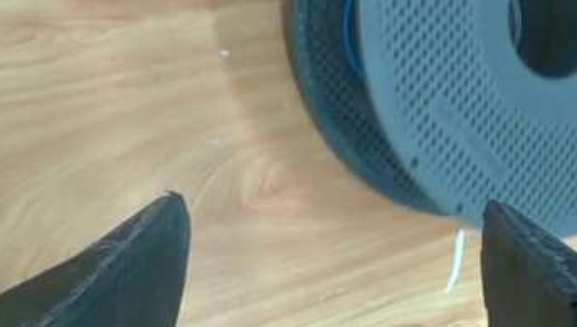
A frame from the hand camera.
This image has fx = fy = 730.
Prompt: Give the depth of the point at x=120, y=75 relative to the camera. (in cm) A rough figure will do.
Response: That's 30 cm.

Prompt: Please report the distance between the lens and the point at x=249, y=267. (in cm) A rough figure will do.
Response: About 32 cm from the camera.

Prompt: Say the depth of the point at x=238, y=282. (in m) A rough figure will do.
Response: It's about 0.32 m away.

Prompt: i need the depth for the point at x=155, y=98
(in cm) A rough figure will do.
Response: The depth is 31 cm.

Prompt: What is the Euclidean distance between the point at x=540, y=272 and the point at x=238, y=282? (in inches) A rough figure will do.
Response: About 9 in.

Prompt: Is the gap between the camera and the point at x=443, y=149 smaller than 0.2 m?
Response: no

